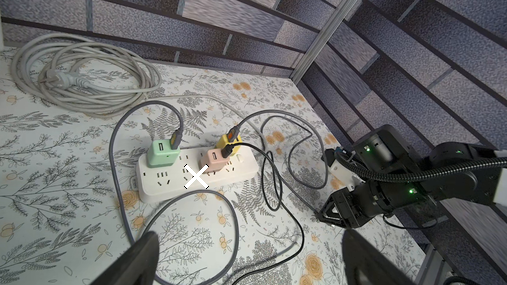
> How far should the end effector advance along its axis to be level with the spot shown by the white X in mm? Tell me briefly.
218 millimeters.
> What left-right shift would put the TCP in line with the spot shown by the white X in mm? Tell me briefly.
Should be 91 millimeters left.
